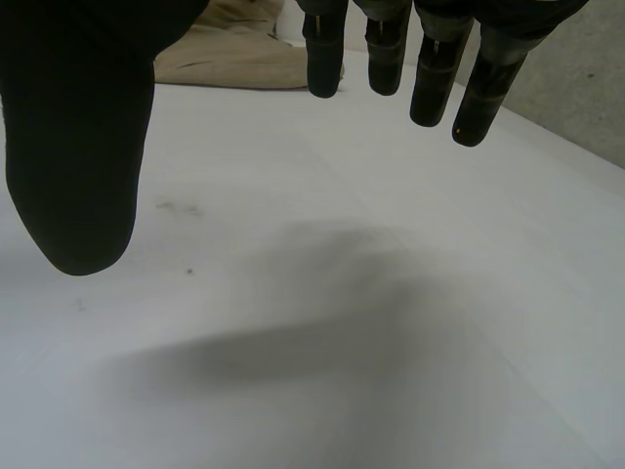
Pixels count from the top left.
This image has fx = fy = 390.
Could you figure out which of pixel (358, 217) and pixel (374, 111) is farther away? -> Pixel (374, 111).
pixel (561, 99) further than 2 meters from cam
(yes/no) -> No.
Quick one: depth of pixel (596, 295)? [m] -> 0.260 meters.
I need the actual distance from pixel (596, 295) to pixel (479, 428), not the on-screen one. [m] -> 0.166 meters.
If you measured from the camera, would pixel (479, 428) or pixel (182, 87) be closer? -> Pixel (479, 428).
